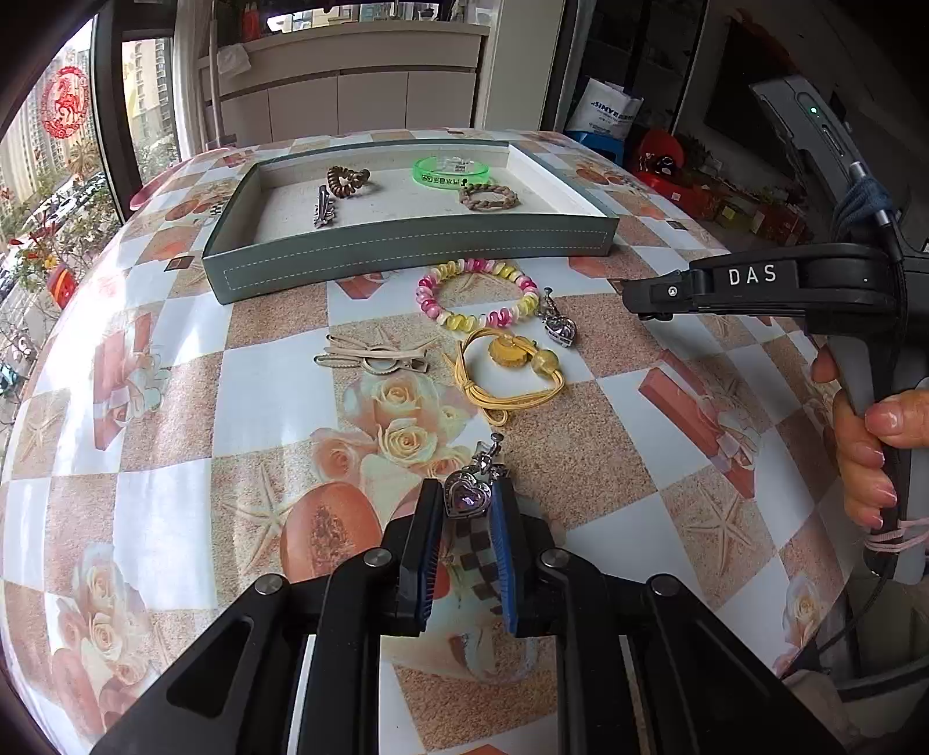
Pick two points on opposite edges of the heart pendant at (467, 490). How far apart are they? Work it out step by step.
Real size ~ 1.7 cm
Opposite edges: (467, 471), (467, 517)
Size in the image = 517 - 471 = 46 px
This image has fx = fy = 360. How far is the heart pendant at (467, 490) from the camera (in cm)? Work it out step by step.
Distance = focal length * real size / size in the image = 360 * 1.7 / 46 = 13.3 cm
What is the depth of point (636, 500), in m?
0.140
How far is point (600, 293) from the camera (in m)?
0.226
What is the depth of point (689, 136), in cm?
171.3
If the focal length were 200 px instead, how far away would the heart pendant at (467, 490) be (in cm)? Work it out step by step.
Distance = focal length * real size / size in the image = 200 * 1.7 / 46 = 7.4 cm
